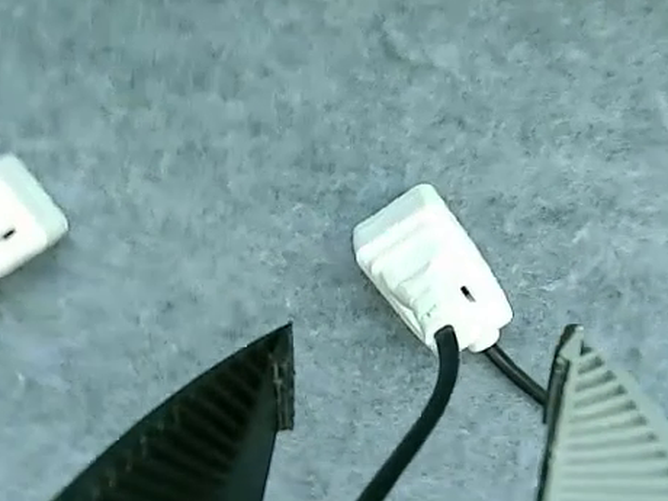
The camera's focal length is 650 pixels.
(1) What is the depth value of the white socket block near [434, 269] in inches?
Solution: Approximately 7.5 in.
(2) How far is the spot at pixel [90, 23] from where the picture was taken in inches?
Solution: Maybe 7.4 in.
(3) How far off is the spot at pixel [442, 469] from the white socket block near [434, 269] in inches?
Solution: roughly 3.5 in
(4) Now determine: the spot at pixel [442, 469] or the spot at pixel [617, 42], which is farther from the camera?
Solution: I'd go with the spot at pixel [442, 469].
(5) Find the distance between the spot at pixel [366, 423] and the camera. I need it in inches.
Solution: 9.2 in or so.
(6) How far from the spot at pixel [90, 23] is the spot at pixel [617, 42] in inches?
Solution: About 6.0 in, straight-line.
